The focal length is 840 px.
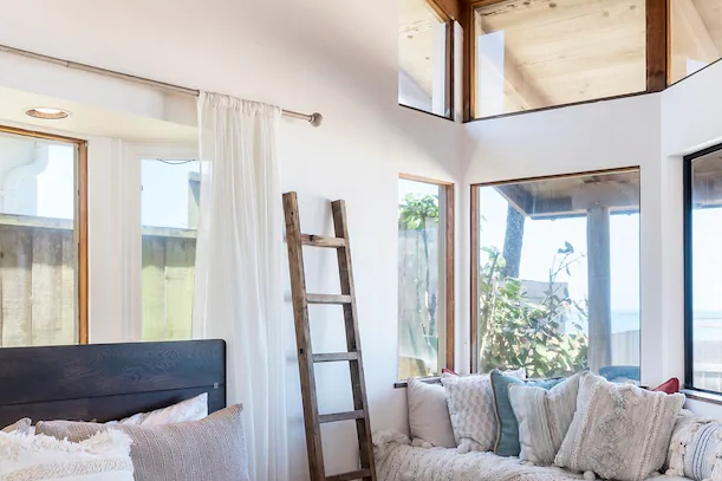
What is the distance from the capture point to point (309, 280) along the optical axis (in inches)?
155

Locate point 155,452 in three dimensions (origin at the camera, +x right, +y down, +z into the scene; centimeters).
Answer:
(-65, 67, 258)

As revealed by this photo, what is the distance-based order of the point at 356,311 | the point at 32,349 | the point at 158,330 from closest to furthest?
1. the point at 32,349
2. the point at 158,330
3. the point at 356,311

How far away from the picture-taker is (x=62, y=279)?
3.22 metres

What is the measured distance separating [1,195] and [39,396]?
0.81m

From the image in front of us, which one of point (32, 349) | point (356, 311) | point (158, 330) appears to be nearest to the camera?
point (32, 349)

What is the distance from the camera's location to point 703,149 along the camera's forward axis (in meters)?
3.99

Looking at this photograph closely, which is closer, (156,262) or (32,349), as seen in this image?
(32,349)

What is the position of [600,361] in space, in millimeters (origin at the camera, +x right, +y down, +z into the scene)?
(1283, 654, 4428)

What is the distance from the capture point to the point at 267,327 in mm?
3488

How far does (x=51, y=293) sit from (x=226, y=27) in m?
1.32

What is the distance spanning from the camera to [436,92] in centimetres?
498

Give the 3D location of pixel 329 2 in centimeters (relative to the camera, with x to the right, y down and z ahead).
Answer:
(-15, -113, 413)

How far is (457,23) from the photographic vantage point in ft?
16.9

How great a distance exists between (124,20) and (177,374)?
4.38 feet

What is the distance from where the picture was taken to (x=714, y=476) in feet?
10.5

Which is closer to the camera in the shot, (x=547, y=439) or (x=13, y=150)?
(x=13, y=150)

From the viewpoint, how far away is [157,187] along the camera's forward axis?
3.55 m

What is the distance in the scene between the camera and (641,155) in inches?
170

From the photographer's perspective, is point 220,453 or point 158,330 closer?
point 220,453

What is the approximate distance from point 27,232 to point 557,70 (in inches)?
118

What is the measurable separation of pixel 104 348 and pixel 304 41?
176cm

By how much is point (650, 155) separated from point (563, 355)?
1.16 metres
